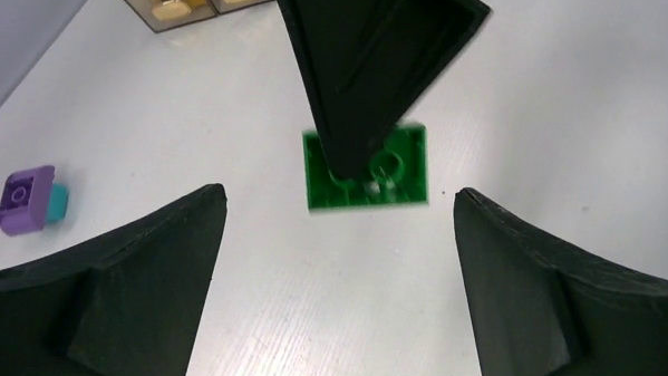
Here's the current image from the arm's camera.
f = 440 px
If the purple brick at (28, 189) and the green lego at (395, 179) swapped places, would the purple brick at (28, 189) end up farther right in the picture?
yes

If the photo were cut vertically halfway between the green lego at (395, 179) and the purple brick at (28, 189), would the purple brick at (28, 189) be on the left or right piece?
left

